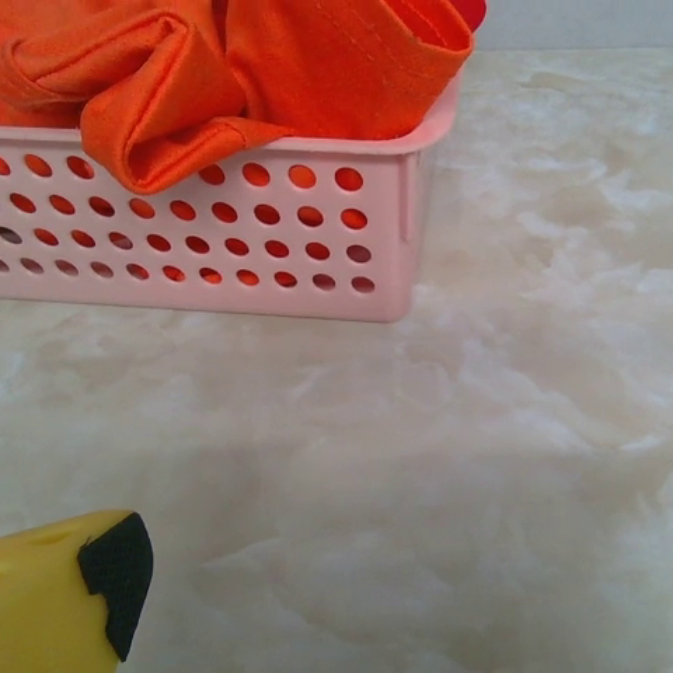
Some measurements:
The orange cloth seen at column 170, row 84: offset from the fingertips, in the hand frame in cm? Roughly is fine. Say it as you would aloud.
Six centimetres to the left, seven centimetres up, eight centimetres forward.
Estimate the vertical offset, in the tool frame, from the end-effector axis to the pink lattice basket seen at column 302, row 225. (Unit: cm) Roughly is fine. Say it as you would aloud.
Three centimetres up.
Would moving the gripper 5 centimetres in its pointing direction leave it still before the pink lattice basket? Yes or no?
Yes.
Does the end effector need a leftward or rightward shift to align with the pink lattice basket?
Left.
